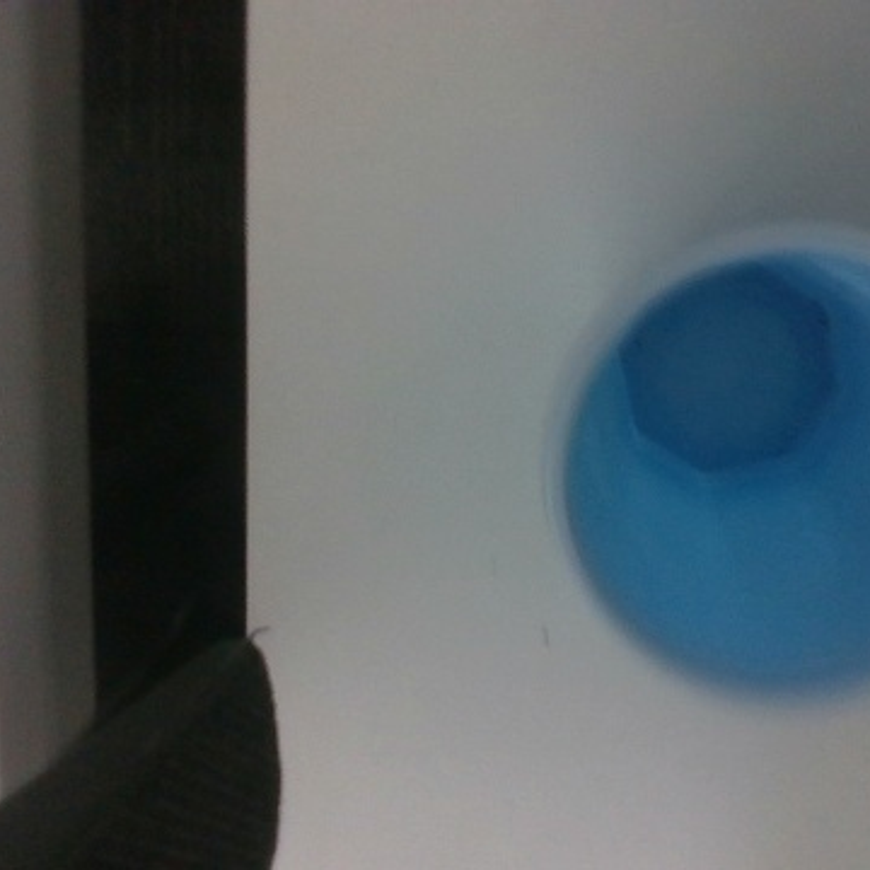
distance, fingertips to the cup:
11.8 centimetres
